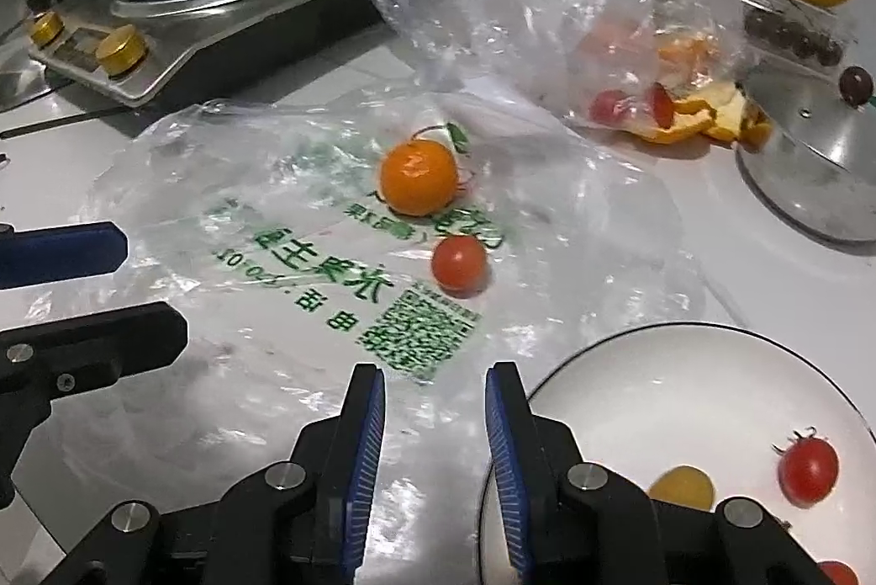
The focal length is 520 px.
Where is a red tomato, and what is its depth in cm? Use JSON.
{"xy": [809, 469], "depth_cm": 15.2}
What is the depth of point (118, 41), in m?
0.31
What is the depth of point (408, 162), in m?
0.28
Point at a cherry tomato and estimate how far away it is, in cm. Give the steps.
Position in the image: (458, 264)
Opposite edges: (460, 235), (460, 298)
Size in pixels = 298 - 235 = 63 px
True size ~ 3.1 cm
Depth = focal length * true size / size in pixels = 520 * 3.1 / 63 = 25.6 cm
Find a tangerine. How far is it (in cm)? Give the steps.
Position in the image: (419, 178)
Opposite edges: (377, 177), (459, 177)
Size in pixels = 459 - 377 = 82 px
True size ~ 4.6 cm
Depth = focal length * true size / size in pixels = 520 * 4.6 / 82 = 29.2 cm
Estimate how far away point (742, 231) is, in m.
0.30
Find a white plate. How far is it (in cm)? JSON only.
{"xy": [694, 390], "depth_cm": 20.0}
